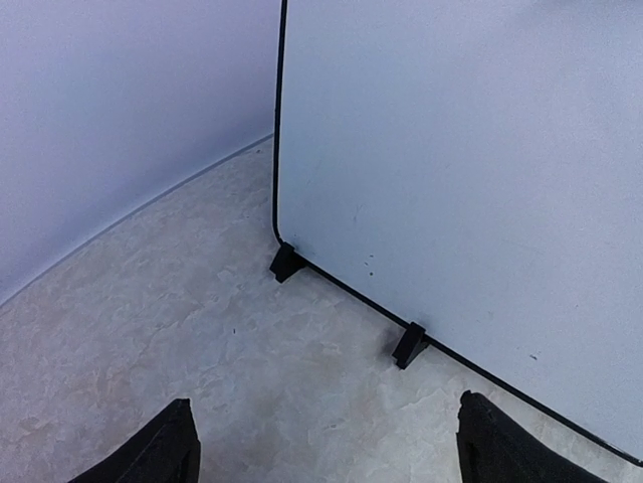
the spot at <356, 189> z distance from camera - 11 inches.
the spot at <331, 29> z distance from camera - 9 inches.
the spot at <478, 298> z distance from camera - 9 inches.
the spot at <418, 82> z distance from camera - 8 inches.
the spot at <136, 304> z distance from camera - 13 inches.
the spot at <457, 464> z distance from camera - 8 inches.
